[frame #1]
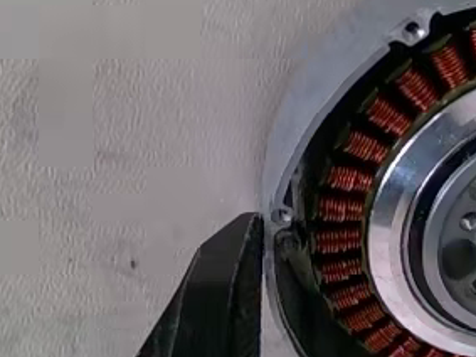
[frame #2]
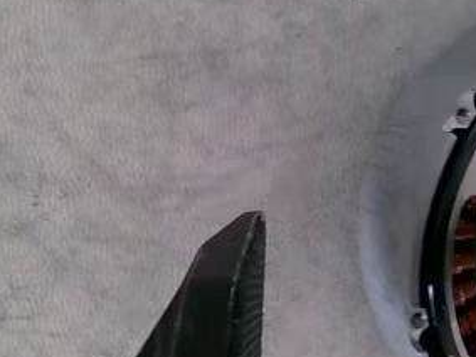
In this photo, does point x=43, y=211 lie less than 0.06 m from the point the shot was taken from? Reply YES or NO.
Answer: NO
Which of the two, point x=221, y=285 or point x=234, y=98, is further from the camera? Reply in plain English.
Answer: I'd go with point x=234, y=98.
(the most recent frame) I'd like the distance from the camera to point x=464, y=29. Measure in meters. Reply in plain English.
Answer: Roughly 0.128 m.
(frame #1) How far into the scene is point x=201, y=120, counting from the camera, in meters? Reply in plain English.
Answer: Depth: 0.124 m.
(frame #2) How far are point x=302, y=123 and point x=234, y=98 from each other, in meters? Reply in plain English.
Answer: Somewhere around 0.013 m.
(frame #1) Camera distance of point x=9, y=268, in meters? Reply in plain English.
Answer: Point x=9, y=268 sits about 0.133 m away.
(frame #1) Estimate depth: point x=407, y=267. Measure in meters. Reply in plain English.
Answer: It's about 0.108 m away.
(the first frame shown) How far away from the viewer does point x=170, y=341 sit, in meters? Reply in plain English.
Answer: I'd estimate 0.073 m.
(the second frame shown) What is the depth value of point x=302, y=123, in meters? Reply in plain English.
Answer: Depth: 0.123 m.
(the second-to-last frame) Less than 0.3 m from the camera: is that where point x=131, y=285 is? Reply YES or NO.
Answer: YES
